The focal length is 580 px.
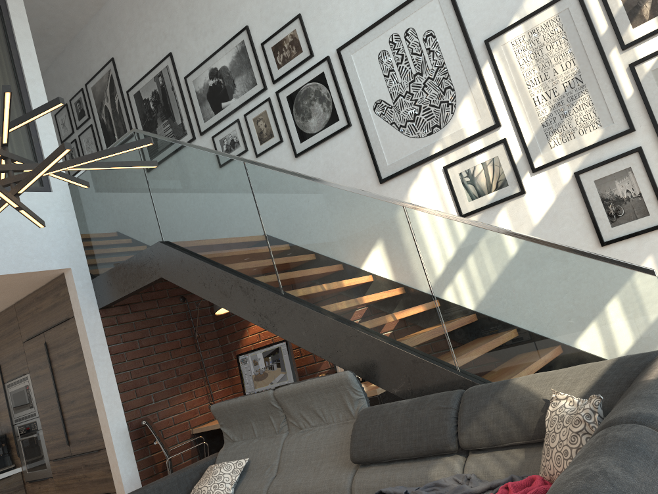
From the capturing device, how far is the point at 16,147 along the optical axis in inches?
199

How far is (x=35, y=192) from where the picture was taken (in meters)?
5.00

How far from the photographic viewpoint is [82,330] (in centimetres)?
497

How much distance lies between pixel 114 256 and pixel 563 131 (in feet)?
12.0

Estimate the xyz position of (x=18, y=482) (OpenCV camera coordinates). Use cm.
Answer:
(-311, 235, 581)

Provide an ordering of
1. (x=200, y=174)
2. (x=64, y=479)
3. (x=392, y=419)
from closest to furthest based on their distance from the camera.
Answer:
(x=392, y=419) → (x=200, y=174) → (x=64, y=479)

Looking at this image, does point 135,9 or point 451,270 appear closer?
point 451,270

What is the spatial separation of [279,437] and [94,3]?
219 inches

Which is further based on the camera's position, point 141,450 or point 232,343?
point 232,343

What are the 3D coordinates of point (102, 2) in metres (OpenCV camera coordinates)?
(-2.62, -2.82, 6.73)

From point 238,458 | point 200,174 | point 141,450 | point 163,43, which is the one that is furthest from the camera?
point 163,43

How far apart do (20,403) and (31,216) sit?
533 cm

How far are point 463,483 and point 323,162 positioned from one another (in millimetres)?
3091

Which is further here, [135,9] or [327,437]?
[135,9]

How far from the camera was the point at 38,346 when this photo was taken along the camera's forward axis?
5.47m

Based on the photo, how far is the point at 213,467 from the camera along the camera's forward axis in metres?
3.71

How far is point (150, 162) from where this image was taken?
2.57 m

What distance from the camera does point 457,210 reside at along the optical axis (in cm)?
425

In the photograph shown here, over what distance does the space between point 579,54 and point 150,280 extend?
11.4 feet

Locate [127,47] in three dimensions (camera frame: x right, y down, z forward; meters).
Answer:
(-2.28, -2.25, 6.56)

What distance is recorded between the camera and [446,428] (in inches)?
107

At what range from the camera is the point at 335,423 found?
3.40 meters

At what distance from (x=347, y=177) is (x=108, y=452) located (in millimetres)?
3031
